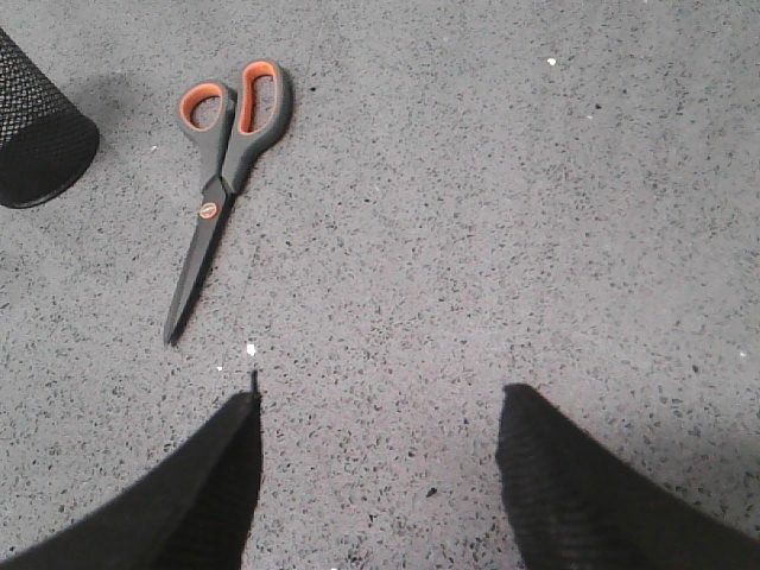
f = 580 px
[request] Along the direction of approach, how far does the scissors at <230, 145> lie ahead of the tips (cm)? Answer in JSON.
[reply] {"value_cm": 26.2}
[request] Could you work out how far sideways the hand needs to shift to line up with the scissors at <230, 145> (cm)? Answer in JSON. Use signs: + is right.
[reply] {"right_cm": -9.0}
